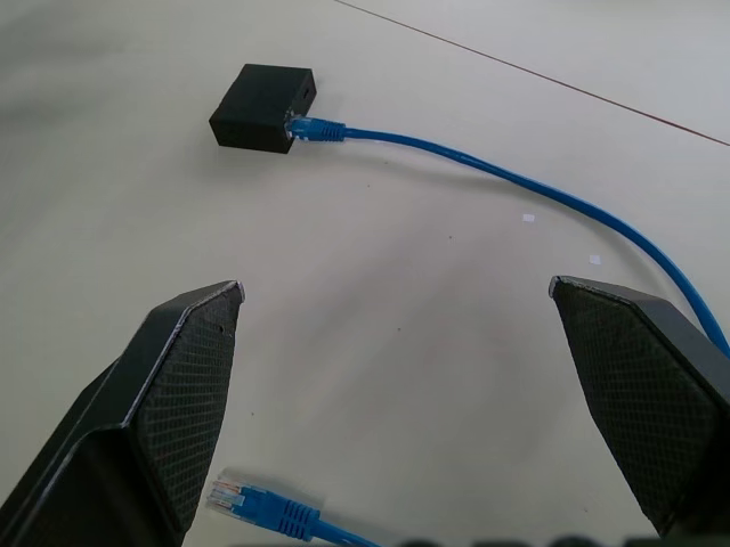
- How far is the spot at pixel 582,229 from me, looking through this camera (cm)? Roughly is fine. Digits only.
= 18
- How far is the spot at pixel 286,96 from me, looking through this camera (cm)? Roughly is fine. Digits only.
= 24
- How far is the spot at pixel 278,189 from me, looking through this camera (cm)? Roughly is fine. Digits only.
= 22
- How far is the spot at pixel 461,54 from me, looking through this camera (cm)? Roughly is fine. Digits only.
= 26
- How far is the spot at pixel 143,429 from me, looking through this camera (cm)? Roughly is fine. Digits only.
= 6
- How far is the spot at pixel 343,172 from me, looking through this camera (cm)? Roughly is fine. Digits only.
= 22
